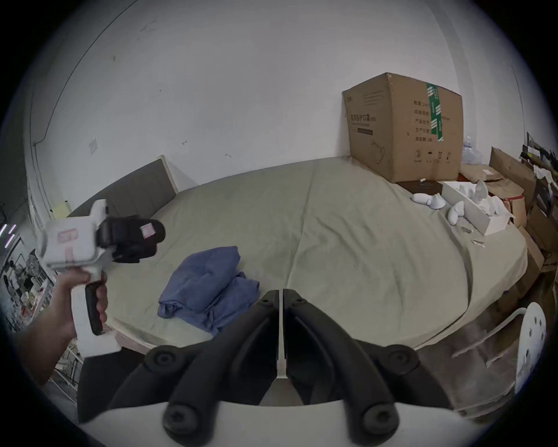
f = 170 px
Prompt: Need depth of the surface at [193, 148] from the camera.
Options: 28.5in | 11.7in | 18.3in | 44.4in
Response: 44.4in

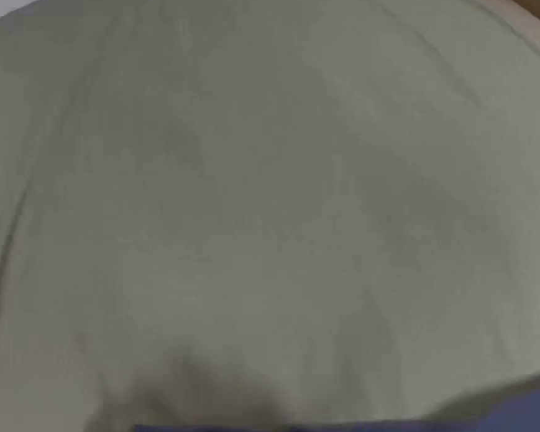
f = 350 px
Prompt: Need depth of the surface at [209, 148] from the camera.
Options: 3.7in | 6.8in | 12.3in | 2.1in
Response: 6.8in

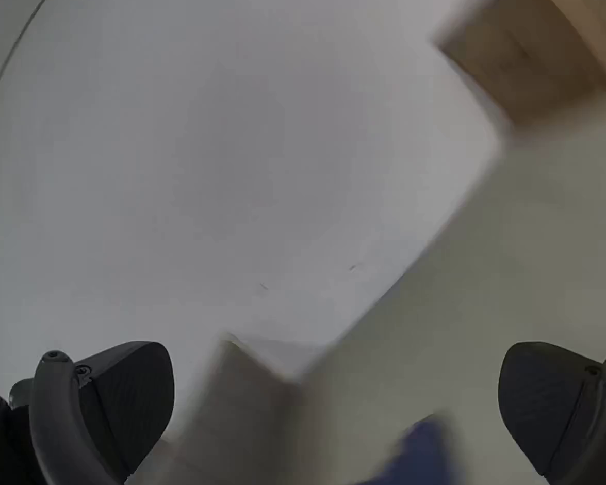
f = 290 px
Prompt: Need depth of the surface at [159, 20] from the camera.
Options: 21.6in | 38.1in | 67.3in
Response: 38.1in

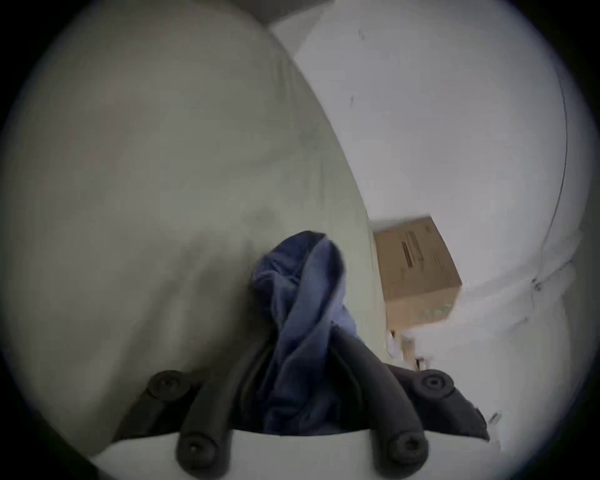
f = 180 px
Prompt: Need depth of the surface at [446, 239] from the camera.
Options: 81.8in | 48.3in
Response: 48.3in

